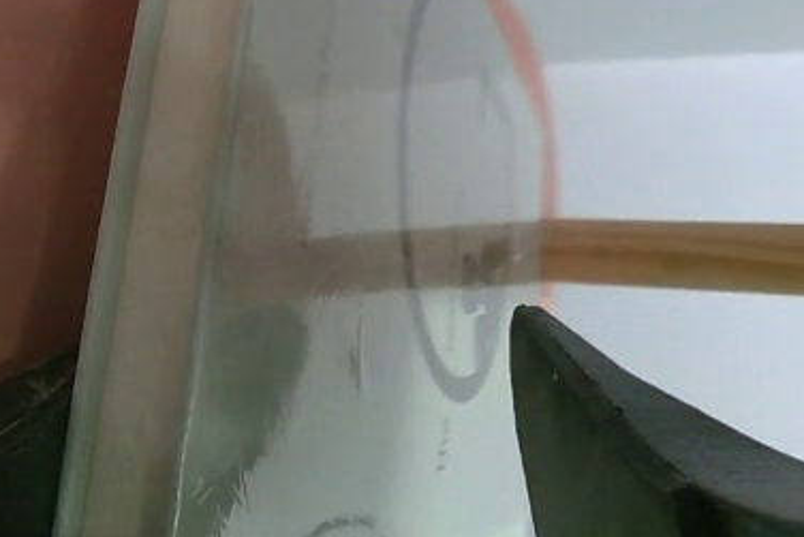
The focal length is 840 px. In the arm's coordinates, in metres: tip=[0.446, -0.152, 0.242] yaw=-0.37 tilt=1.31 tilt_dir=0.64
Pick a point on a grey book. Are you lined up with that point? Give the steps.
Grey book: pixel (311, 236)
Spot straight below the gripper: (340, 318)
Gap right in the image: about -0.018 m
Gap up in the image: about 0.014 m
Image right, in the arm's axes = (cos(yaw), sin(yaw)) = (cos(-0.37), sin(-0.37)) = (0.932, -0.362)
Image up, in the arm's axes = (-sin(yaw), cos(yaw)) = (0.362, 0.932)
Move = gap right * image right + gap up * image up = -0.018 * (0.932, -0.362) + 0.014 * (0.362, 0.932) = (-0.012, 0.020) m
Target = tip + move = (0.446, -0.152) + (-0.012, 0.020) = (0.434, -0.132) m
Distance to move = sqrt((-0.012)^2 + 0.020^2) = 0.023 m
Lined up (within 0.02 m)? 0.023 >= 0.02, so no
